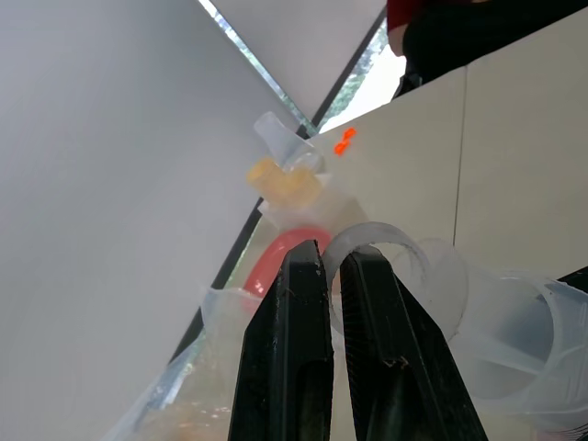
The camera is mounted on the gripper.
The spot at [265, 275] sits 52.0 cm from the camera.
Of the spot at [344, 139] and the spot at [311, 184], the lower depth value goes to the spot at [311, 184].
The picture puts the spot at [283, 223] at a depth of 56.5 cm.
As for the spot at [254, 81] and the spot at [459, 112], the farther away is the spot at [254, 81].
